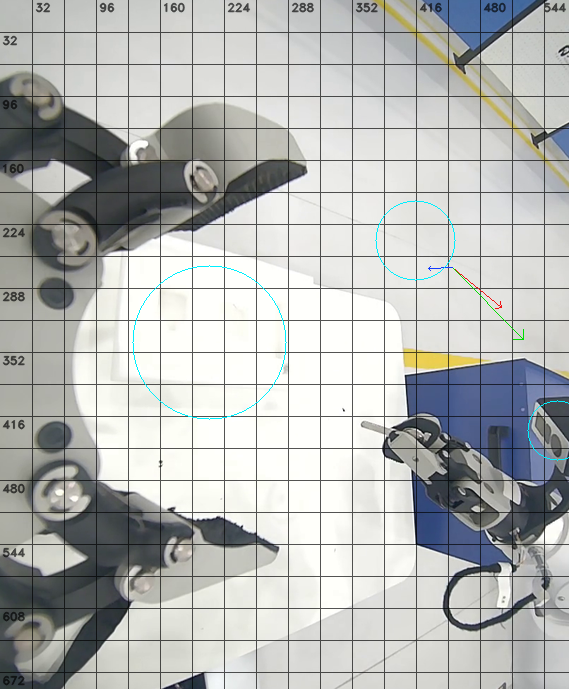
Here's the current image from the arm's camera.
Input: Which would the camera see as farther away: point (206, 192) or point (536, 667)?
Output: point (536, 667)
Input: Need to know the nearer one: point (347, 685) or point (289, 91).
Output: point (347, 685)
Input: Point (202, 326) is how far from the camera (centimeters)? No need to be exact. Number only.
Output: 49
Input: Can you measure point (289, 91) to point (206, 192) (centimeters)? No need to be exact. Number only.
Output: 188
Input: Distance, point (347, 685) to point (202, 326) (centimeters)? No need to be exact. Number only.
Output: 163
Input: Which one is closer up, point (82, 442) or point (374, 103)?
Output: point (82, 442)
